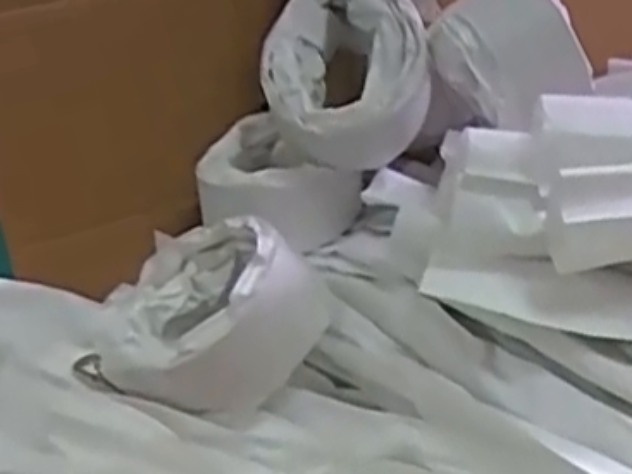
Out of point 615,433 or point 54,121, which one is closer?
point 615,433

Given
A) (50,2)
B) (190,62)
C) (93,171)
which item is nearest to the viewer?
(50,2)

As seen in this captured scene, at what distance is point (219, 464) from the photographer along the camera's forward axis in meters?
0.464

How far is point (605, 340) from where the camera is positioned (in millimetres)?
418

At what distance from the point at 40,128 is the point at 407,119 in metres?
0.448

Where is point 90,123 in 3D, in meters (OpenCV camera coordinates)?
(-0.193, -0.098, 0.883)

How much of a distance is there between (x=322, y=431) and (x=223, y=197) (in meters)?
0.146

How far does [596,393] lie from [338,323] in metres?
0.125

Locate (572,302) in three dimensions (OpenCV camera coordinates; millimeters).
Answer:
(110, 28, 429)

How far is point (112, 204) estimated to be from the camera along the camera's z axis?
1110 millimetres

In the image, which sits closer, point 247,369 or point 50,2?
point 247,369

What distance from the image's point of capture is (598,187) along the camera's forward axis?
399 mm

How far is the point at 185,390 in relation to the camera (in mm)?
491

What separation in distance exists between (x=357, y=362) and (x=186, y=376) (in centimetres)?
8.0

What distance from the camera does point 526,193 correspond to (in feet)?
1.431

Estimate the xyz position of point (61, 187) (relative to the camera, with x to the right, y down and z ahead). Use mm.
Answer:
(-255, -50, 1034)

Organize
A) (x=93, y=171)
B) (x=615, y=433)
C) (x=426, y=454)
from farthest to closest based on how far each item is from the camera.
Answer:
(x=93, y=171) → (x=426, y=454) → (x=615, y=433)

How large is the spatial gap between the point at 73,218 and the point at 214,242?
2.098 feet

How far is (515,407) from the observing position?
1.409 ft

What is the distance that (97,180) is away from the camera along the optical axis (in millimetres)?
1034

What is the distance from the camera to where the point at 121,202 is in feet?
3.628

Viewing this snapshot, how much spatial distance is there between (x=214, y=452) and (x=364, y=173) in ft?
0.553

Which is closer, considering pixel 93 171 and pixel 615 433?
pixel 615 433
